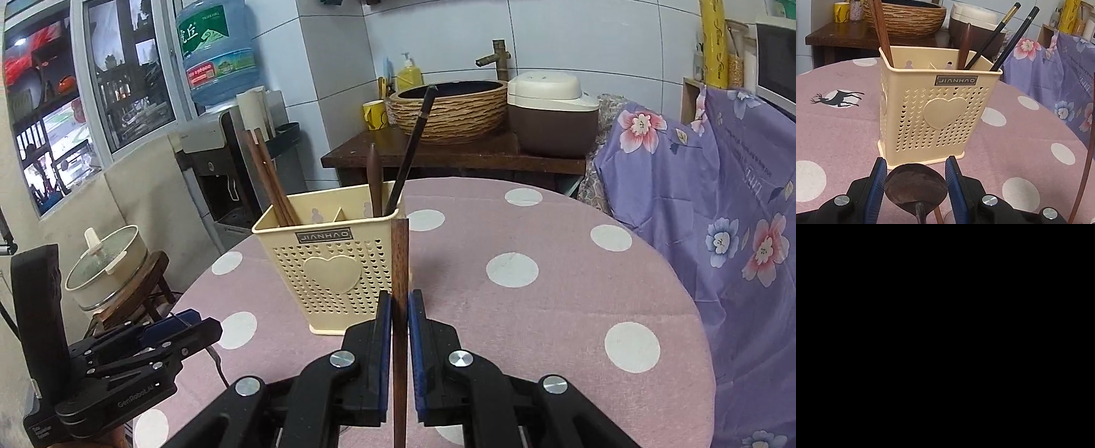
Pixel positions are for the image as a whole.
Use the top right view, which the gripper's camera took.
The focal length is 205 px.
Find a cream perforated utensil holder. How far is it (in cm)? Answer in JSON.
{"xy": [936, 116], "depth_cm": 24.4}
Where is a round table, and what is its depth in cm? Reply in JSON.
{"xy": [816, 140], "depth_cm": 30.2}
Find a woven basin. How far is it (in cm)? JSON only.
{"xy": [906, 16], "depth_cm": 73.1}
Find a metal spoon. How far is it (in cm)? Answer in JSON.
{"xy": [916, 185], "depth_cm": 12.1}
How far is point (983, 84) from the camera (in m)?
0.236
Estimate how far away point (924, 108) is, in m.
0.229
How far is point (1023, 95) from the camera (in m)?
0.560
